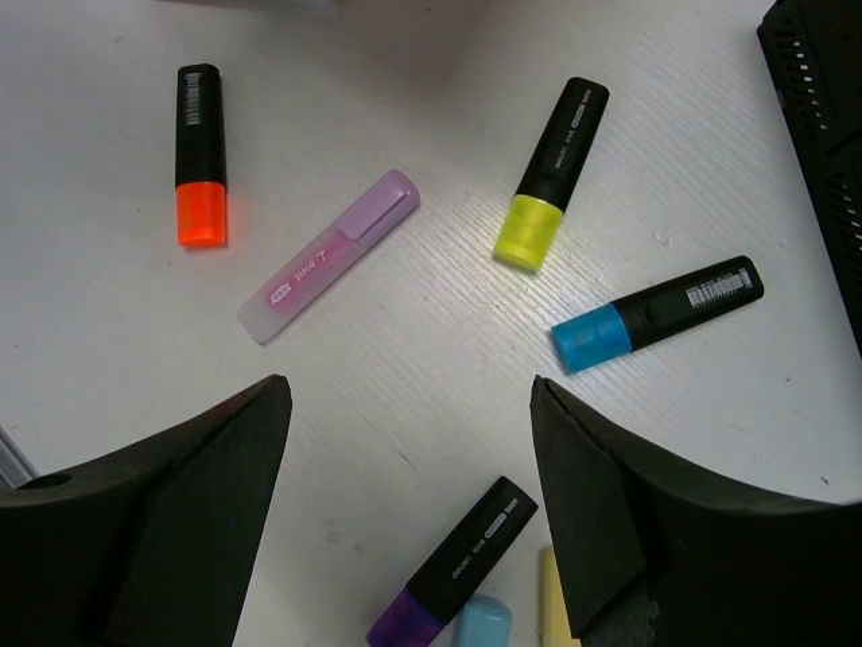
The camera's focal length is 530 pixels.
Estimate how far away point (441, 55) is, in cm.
29.8
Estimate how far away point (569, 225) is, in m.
0.282
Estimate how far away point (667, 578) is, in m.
0.067
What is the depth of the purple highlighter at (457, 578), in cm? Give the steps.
Physical size ≈ 2.6 cm
Opposite edges: (431, 556), (473, 592)
Size in pixels = √((473 - 431)² + (592 - 556)²) = 55 px
Distance from the camera = focal length · physical size / size in pixels = 530 · 2.6 / 55 = 25.1 cm
